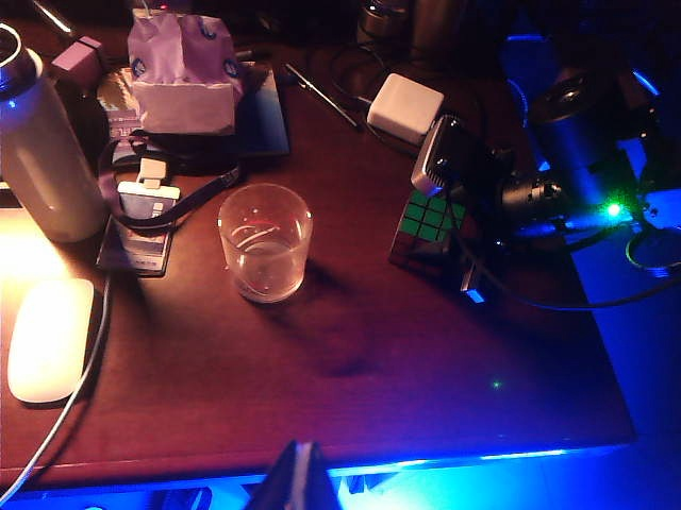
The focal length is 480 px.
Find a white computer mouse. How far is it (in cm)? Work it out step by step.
Pixel: (46, 360)
Edges: (40, 401), (57, 279)
Span in pixels = sqrt((57 - 40)^2 + (401 - 279)^2) = 123 px
Physical span: about 11.0 cm
Distance from the camera = focal length * physical span / span in pixels = 480 * 11.0 / 123 = 42.9 cm
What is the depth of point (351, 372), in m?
0.449
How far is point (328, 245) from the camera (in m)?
0.517
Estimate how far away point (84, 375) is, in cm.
40.6
